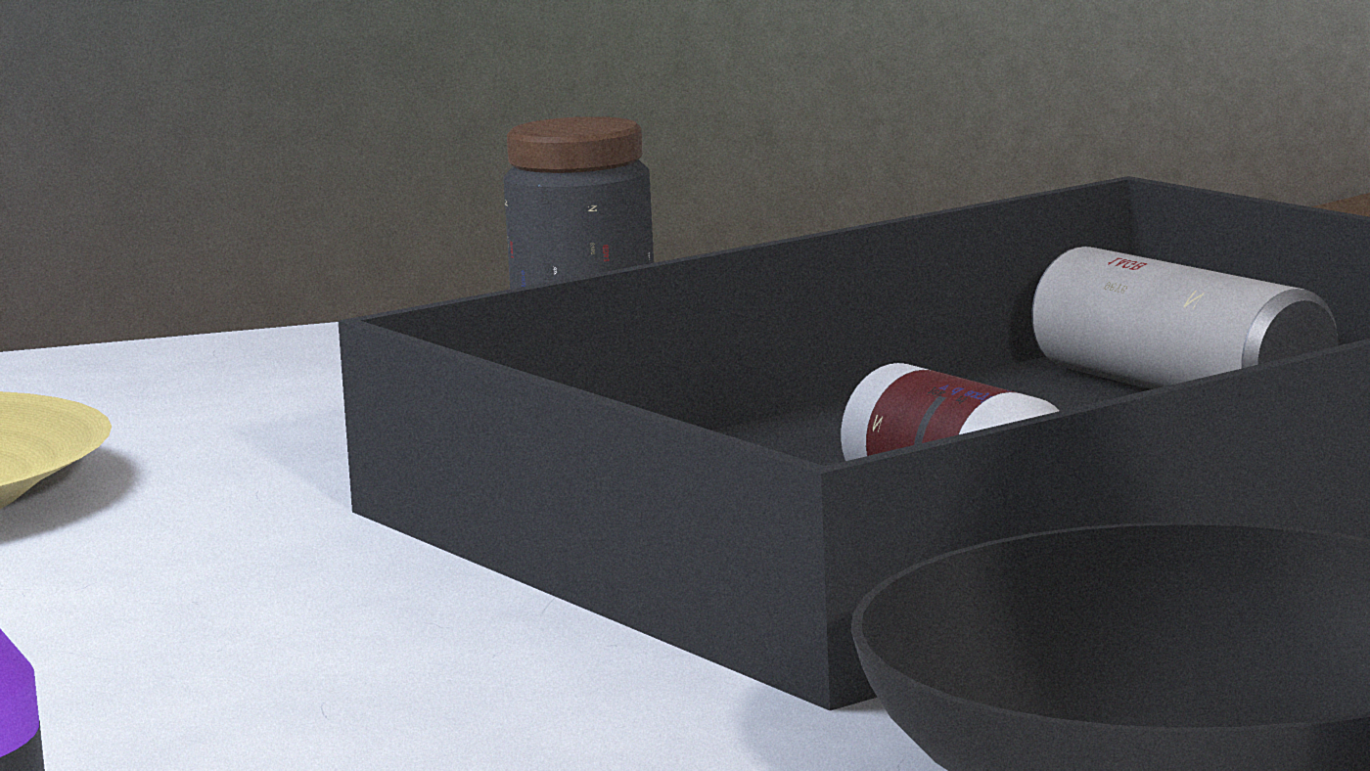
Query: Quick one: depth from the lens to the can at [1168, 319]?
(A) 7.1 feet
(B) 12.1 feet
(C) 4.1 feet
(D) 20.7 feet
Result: C
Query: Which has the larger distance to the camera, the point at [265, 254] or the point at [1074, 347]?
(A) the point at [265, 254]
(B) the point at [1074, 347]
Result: A
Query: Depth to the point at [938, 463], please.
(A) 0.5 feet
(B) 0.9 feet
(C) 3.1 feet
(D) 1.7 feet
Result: C
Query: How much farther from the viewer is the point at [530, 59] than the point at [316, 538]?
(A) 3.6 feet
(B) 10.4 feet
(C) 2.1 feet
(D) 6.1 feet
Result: B
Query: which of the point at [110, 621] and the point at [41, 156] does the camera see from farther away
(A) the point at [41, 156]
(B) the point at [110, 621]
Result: A
